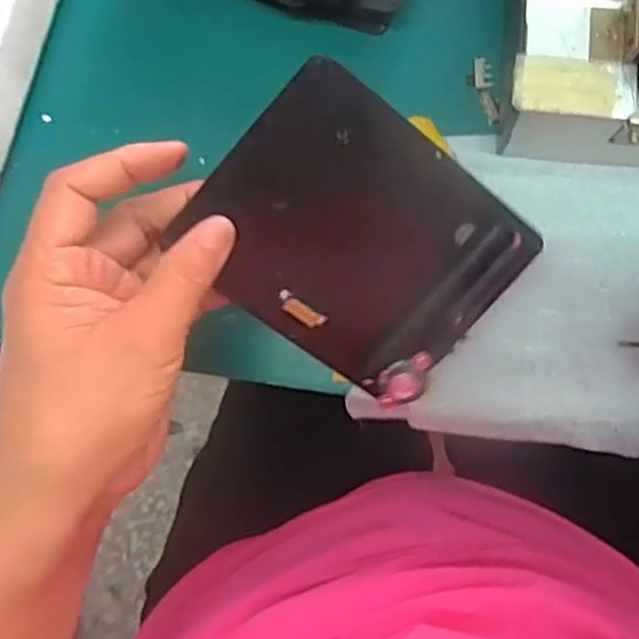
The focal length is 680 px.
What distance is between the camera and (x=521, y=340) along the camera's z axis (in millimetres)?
333

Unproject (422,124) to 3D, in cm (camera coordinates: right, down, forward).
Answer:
(5.3, -10.2, 33.9)

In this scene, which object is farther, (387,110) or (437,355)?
(437,355)

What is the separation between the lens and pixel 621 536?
64.5cm

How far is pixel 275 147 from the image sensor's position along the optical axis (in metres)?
0.281

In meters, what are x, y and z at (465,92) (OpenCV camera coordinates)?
(0.076, -0.119, 0.334)

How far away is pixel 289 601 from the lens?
1.277 ft

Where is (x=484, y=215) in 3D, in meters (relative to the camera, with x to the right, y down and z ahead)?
(0.074, -0.047, 0.293)

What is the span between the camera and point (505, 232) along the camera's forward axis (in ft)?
0.930

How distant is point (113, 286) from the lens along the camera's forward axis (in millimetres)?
304

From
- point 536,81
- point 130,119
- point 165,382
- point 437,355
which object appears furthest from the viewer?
point 130,119

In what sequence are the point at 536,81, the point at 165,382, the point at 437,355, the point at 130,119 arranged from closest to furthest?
the point at 536,81
the point at 165,382
the point at 437,355
the point at 130,119

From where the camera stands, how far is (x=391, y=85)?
1.125 feet

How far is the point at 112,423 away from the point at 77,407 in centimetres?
1.3

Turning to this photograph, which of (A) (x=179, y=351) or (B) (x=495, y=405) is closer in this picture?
(A) (x=179, y=351)

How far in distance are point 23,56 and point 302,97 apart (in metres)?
0.164

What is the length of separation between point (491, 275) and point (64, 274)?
168mm

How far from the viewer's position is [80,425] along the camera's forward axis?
10.56 inches

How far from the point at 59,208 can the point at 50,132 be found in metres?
0.115

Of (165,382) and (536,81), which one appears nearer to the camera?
(536,81)

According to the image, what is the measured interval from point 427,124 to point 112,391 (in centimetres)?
18.9

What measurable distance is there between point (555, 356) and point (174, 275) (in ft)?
0.595

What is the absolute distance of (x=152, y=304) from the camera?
27.4 centimetres
